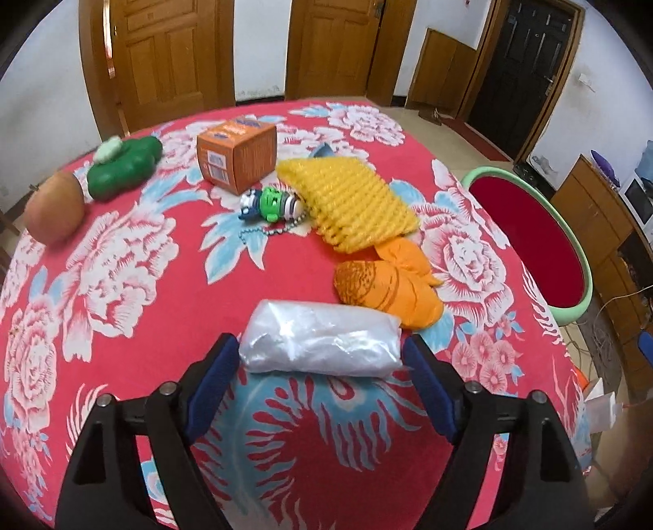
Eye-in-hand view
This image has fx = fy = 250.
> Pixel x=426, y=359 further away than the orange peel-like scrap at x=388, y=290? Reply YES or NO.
NO
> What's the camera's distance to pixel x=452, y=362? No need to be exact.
0.13 m
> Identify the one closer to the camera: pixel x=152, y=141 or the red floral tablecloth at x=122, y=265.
the red floral tablecloth at x=122, y=265
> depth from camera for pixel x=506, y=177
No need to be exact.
0.30 m
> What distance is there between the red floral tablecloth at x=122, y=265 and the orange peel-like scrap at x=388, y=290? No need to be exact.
0.18 m
